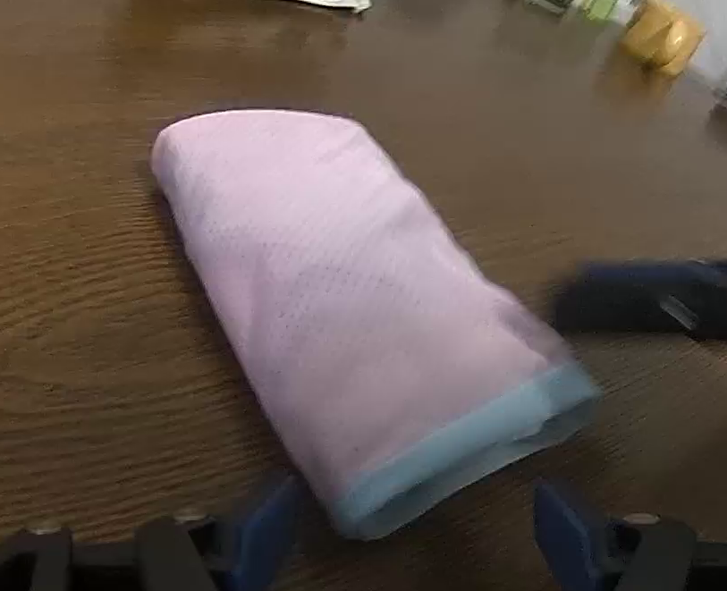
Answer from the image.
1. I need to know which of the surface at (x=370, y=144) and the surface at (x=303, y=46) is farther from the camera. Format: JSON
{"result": "surface at (x=303, y=46)"}
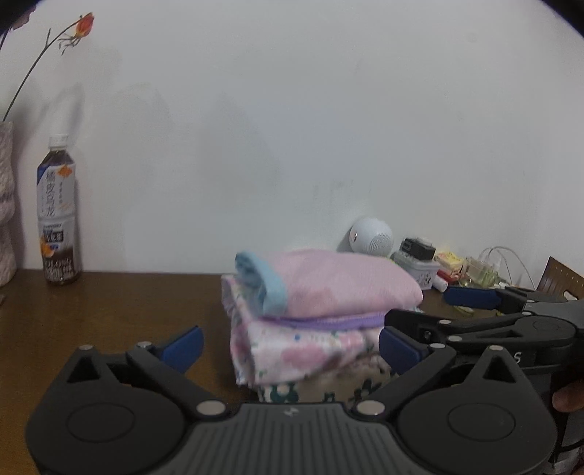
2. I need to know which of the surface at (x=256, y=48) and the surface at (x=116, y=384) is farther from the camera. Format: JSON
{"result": "surface at (x=256, y=48)"}
